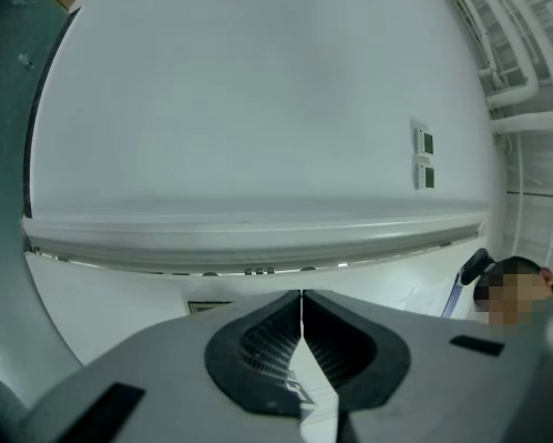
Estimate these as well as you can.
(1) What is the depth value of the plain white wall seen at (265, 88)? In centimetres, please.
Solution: 31.8 centimetres
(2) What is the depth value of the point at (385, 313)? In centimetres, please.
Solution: 6.5 centimetres
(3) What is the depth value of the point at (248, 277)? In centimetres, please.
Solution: 34.7 centimetres
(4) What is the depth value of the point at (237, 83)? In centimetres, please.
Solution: 31.0 centimetres
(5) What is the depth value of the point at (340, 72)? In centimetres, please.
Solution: 32.3 centimetres
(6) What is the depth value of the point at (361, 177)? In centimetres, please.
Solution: 37.6 centimetres
